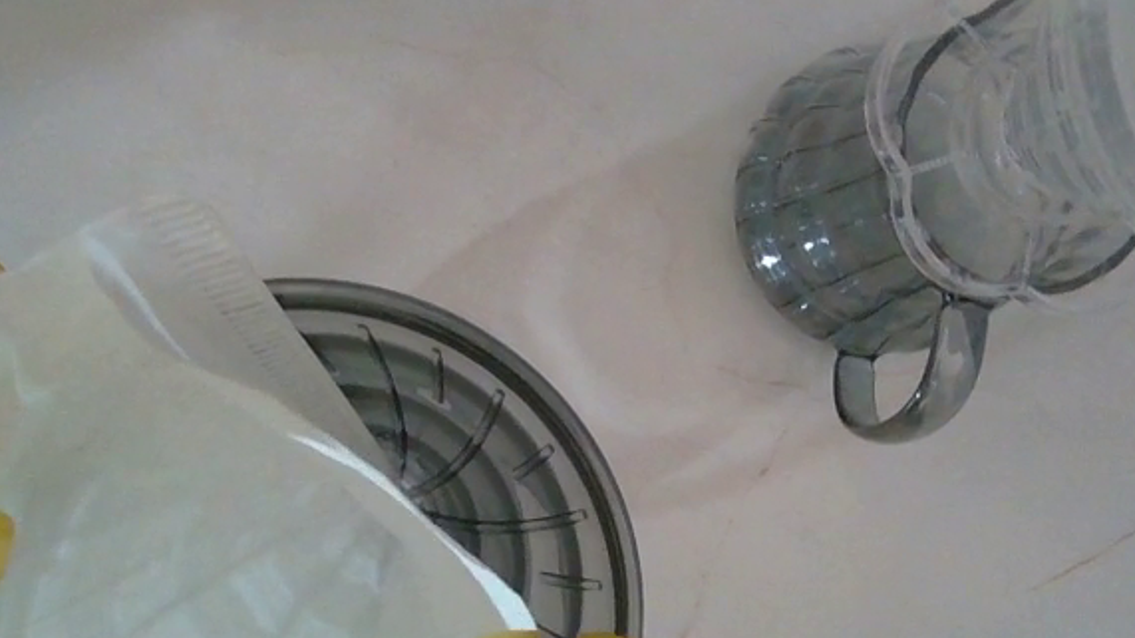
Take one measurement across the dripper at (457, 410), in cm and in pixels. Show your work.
Physical span ~ 7.3 cm
Endpoints: (354, 282), (639, 636)
Apparent span = sqrt((639 - 354)**2 + (636 - 282)**2) = 454 px
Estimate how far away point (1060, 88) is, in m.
0.138
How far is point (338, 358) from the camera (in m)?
0.134
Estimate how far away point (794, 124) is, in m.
0.256
